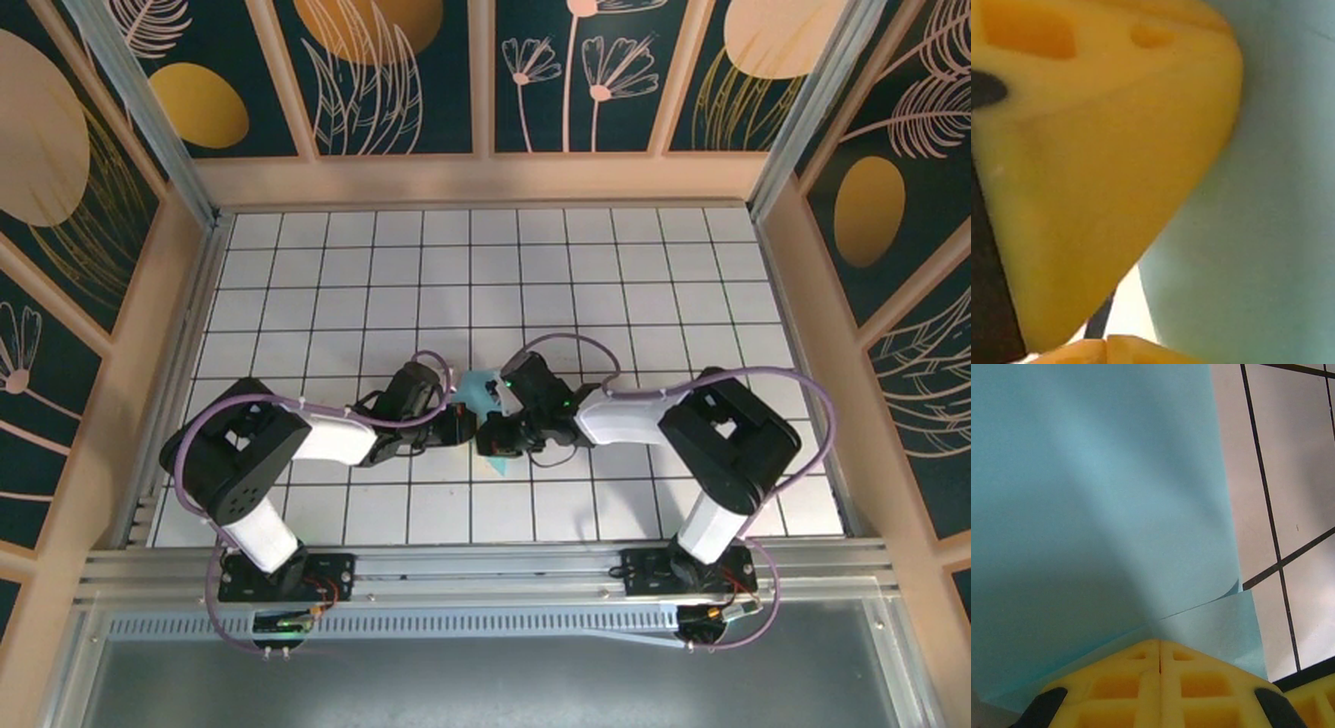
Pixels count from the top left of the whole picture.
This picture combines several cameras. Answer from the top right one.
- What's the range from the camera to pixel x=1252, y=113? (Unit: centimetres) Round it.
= 8
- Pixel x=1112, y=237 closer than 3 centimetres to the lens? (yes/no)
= no
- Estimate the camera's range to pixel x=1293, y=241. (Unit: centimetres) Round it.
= 8
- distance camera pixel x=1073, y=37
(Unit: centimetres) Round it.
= 6
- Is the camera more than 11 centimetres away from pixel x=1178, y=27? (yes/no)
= no
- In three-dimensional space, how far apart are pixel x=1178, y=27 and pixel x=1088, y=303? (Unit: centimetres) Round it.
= 3
